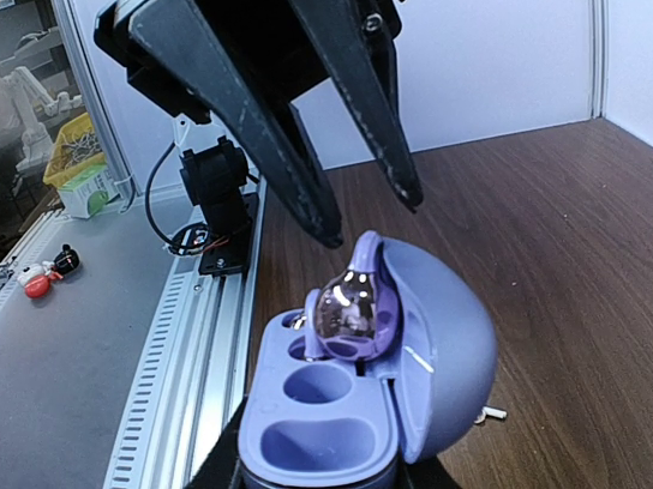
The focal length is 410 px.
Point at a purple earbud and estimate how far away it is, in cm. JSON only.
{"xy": [355, 312], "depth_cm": 7.6}
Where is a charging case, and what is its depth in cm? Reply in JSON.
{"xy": [323, 423], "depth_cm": 6.1}
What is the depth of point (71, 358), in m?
0.415
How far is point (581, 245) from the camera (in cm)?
41.2
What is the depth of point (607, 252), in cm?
38.8
